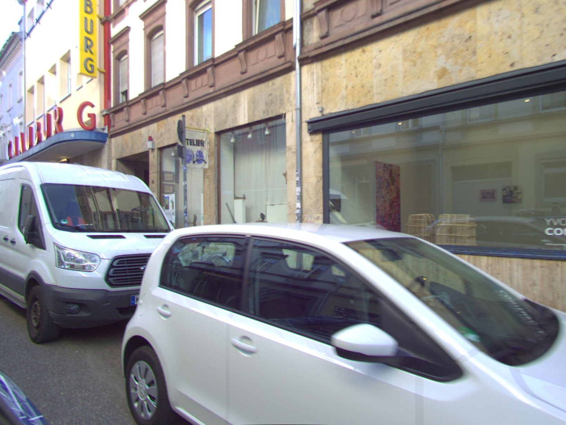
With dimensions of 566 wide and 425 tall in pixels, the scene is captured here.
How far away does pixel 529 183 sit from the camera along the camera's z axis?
8.83 meters

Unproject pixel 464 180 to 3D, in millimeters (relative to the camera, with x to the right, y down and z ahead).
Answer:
(5091, -865, 9820)

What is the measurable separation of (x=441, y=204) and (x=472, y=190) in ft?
3.05

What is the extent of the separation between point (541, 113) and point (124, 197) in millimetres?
9799

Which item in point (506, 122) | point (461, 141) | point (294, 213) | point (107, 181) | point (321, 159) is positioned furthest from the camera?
point (461, 141)

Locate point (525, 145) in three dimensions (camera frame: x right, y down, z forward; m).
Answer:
(6.16, -1.66, 8.88)

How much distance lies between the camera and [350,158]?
7657 millimetres

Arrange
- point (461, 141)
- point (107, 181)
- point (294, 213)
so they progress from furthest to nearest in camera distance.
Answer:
point (461, 141) > point (294, 213) > point (107, 181)

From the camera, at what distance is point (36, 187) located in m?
4.82

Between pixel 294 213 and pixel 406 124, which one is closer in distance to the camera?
pixel 406 124

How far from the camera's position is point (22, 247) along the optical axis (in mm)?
4703

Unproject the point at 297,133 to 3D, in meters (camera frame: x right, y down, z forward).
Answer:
(0.29, -1.55, 7.15)

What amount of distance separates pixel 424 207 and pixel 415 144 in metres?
1.87

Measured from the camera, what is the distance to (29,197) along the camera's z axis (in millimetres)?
4940

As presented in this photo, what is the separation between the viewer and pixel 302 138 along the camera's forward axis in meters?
6.99

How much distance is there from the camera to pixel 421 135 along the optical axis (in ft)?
35.0

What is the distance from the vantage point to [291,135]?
7.24m

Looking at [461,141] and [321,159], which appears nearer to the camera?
[321,159]

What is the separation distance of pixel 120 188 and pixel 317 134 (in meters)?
3.60

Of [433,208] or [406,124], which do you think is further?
[433,208]

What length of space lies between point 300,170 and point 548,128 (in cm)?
649

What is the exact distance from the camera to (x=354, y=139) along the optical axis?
310 inches

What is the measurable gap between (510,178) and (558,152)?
3.75ft
